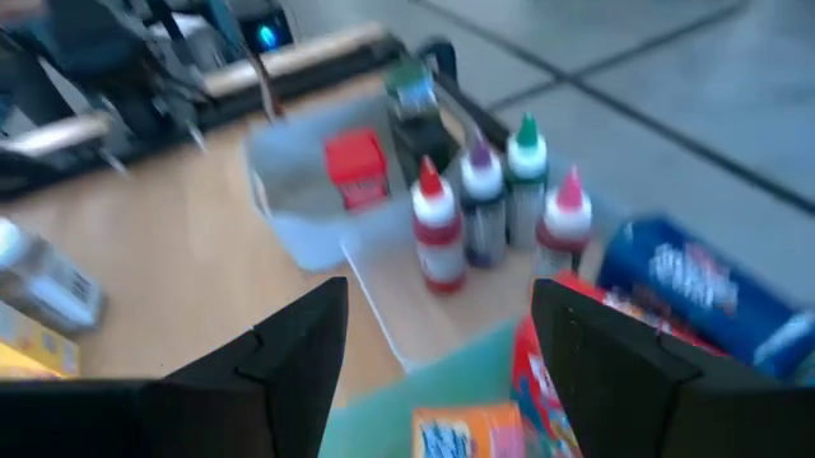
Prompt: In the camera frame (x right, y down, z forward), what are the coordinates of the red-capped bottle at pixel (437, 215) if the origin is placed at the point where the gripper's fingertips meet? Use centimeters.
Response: (1.1, -2.6, 16.5)

